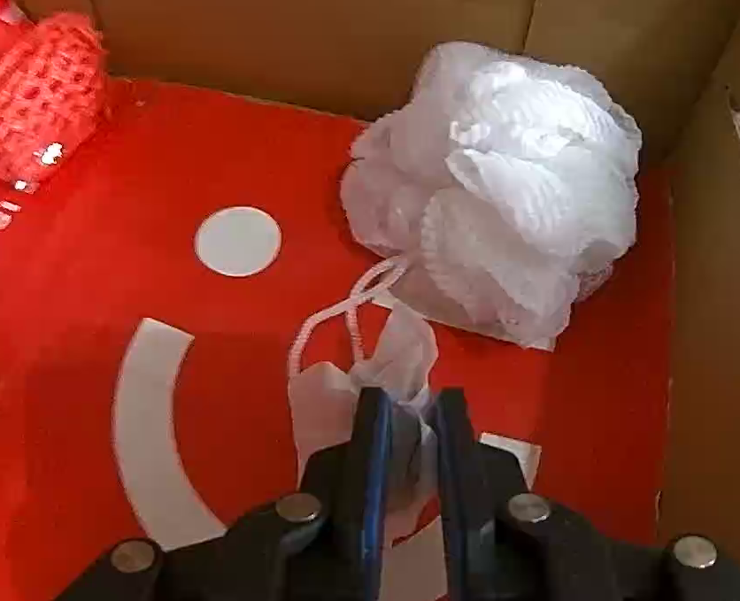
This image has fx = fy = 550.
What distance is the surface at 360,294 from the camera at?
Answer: 7.2 inches, roughly.
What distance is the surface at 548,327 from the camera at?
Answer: 5.9 inches, roughly.
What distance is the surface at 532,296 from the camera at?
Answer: 5.8 inches, roughly.
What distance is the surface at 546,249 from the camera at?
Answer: 5.5 inches, roughly.
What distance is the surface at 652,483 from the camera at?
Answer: 5.0 inches, roughly.
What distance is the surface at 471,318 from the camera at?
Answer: 6.6 inches, roughly.
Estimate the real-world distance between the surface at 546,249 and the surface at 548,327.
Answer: About 1.0 inches, straight-line.
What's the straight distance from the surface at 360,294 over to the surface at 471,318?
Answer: They're about 1.5 inches apart.
